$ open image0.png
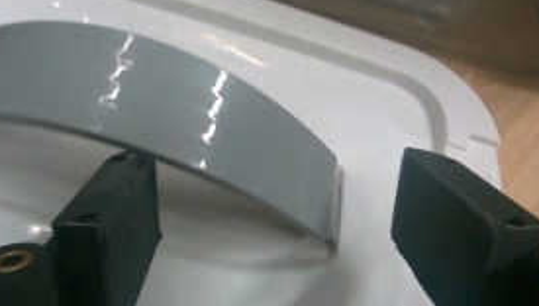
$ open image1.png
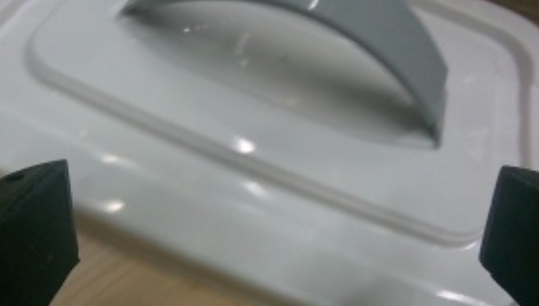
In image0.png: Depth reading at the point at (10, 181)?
116 mm

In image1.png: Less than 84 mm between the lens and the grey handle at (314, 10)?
No

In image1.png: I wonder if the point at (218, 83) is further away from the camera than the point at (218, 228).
Yes

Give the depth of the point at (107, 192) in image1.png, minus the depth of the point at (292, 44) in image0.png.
-51 mm

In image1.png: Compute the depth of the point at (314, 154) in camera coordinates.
151 mm

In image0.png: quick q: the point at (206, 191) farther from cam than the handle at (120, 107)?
Yes

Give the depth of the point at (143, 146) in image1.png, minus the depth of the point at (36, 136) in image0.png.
25 mm

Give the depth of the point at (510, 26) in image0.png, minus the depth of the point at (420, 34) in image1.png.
84 mm

